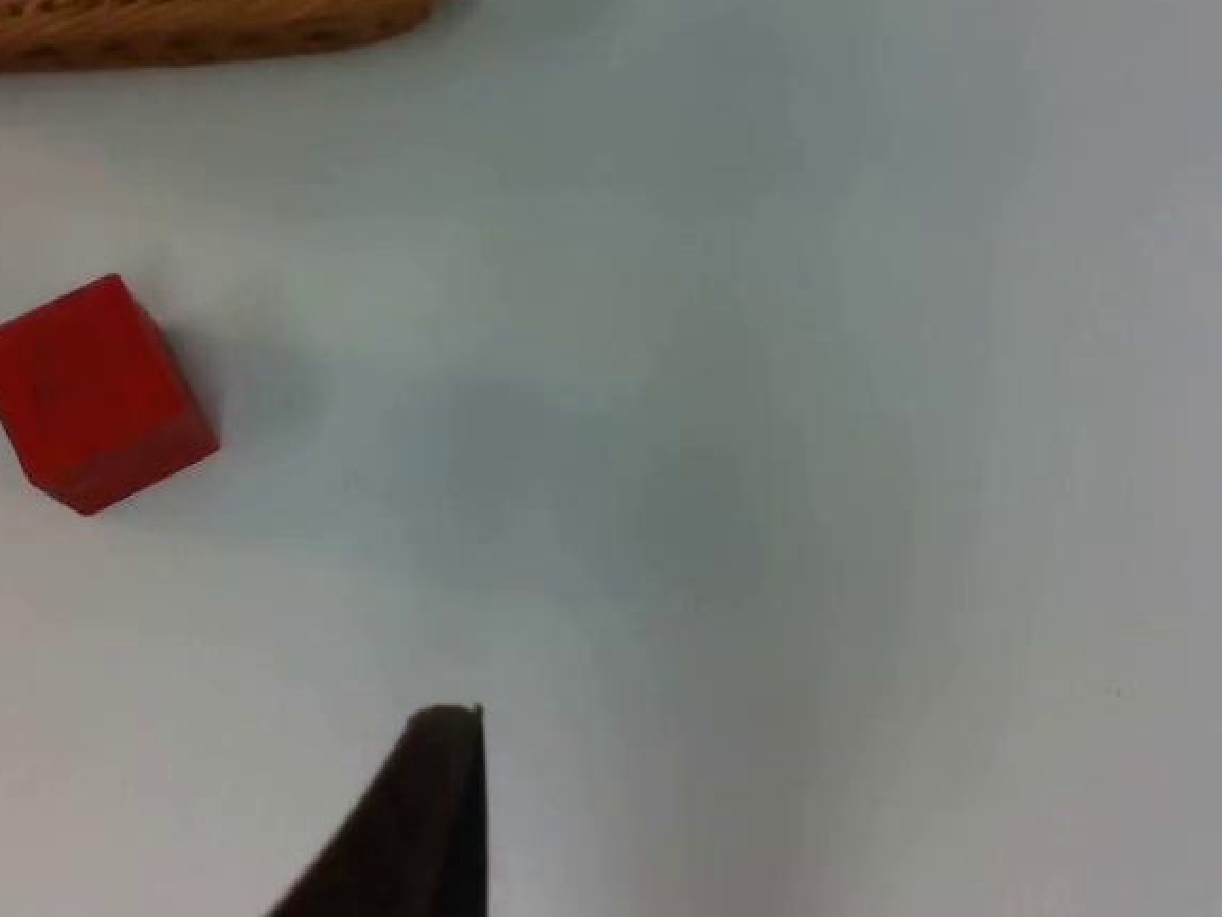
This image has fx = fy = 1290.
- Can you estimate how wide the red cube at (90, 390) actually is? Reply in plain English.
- 53mm
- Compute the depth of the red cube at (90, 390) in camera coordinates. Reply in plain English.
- It's roughly 383mm from the lens.
